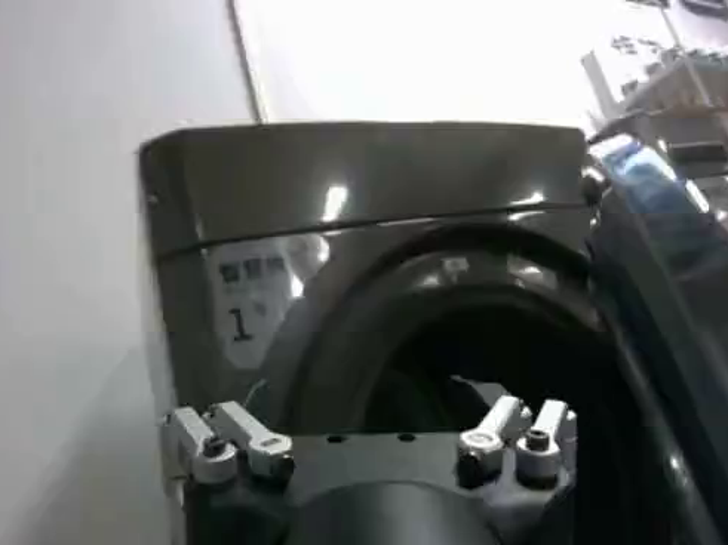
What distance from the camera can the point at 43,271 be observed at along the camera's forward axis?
1074 millimetres

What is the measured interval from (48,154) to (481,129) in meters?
1.08

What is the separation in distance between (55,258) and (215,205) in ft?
2.63

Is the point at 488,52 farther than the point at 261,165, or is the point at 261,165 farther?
the point at 488,52

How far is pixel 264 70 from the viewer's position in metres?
1.60

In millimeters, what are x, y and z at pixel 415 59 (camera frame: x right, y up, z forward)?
(192, 795, 1838)

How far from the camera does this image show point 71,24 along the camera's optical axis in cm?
134.6

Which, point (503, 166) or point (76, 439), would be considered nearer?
point (503, 166)

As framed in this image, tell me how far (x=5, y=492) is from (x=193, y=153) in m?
0.83

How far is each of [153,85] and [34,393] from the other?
0.89m

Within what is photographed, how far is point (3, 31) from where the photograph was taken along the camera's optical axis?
1.26 meters

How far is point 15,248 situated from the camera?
3.504 feet

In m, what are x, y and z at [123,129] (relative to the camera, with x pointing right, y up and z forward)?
(-0.652, 0.388, 1.290)

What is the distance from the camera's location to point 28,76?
123.8 centimetres

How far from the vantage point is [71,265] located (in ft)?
3.62

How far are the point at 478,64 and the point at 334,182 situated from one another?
5.265ft

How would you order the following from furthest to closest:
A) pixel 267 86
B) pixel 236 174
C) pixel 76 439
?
1. pixel 267 86
2. pixel 76 439
3. pixel 236 174

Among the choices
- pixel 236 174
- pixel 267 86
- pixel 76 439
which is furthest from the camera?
pixel 267 86

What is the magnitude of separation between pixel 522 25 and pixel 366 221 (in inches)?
74.64

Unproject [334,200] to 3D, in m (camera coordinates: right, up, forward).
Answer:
(-0.034, 0.082, 0.557)

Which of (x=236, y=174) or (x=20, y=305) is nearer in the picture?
(x=236, y=174)

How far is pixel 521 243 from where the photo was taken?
61.7 centimetres

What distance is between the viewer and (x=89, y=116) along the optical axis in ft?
4.15
